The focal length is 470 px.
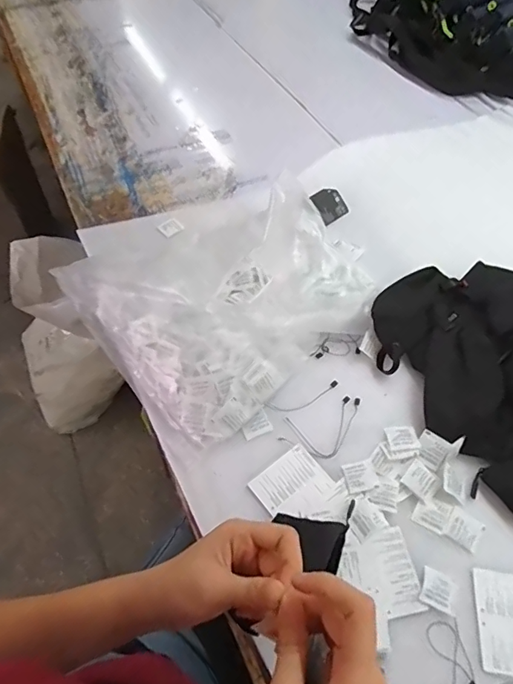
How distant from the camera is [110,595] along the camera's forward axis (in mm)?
354

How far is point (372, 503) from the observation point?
583mm

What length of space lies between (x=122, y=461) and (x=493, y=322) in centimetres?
122.4

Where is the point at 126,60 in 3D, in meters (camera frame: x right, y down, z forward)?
(-0.364, -0.786, 1.319)

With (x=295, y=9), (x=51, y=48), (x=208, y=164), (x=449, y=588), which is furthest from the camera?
(x=295, y=9)

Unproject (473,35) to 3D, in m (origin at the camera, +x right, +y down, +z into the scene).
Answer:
(0.562, -0.791, 1.221)

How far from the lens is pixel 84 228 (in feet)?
2.936

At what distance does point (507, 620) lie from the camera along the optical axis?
1.700 feet

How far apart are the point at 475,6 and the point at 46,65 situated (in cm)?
117.0

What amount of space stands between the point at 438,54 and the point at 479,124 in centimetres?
28.0

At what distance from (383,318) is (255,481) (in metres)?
0.305

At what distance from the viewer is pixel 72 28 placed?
1.534 meters

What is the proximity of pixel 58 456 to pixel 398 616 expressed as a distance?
1.261 m

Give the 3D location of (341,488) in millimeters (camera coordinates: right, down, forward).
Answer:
(107, 185, 598)

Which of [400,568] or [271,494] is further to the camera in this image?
[271,494]

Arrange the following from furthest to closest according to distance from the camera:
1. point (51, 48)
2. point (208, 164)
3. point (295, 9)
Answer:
point (295, 9) → point (51, 48) → point (208, 164)

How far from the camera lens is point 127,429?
1.534 m

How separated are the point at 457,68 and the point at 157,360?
116.5cm

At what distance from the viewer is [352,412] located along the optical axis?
66.4cm

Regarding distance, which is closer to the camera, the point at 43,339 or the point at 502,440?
the point at 502,440

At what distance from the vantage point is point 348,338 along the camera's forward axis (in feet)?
2.408

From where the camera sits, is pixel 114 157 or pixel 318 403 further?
pixel 114 157

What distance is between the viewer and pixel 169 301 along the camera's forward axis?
66.9cm
